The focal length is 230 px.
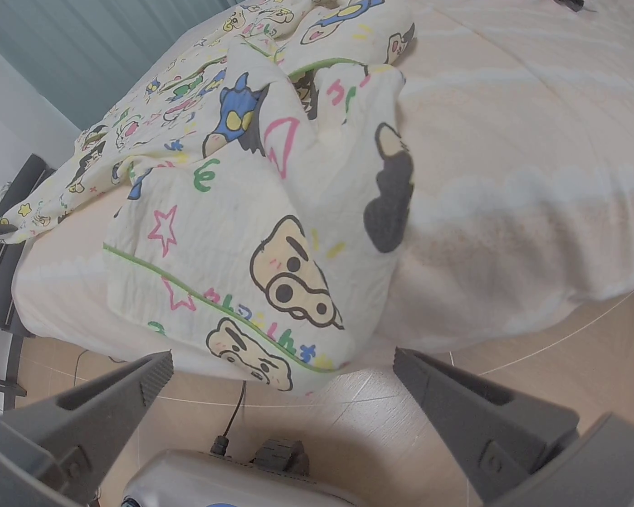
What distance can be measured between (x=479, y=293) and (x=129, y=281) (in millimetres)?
179

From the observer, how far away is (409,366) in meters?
0.088

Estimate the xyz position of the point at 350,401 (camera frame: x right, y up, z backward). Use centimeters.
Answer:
(7.4, -28.8, -42.6)

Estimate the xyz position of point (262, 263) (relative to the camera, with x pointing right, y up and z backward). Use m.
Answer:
(-0.023, -0.004, -0.099)

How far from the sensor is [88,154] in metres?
0.207

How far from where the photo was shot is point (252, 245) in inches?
3.95

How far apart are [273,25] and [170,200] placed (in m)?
0.242

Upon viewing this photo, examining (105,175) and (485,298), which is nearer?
(485,298)

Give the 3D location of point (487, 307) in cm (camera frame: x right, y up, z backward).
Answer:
(8.4, -2.7, -10.3)

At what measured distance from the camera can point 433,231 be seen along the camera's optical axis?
3.46 inches

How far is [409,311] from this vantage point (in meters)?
0.101

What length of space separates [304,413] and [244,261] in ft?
1.518

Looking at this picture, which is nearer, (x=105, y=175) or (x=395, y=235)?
(x=395, y=235)

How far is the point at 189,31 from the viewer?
28.69 inches

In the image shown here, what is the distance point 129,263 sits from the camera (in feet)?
0.341

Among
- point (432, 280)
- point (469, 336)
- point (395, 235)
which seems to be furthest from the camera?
point (469, 336)

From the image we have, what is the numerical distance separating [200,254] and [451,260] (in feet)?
0.364

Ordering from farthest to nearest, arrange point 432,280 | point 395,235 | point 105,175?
point 105,175, point 432,280, point 395,235

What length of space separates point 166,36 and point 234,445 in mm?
2043

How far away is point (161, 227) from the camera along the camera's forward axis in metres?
0.105

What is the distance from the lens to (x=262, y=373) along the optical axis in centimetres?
11.5

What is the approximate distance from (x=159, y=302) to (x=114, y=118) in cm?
40.2

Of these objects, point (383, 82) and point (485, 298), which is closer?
point (383, 82)
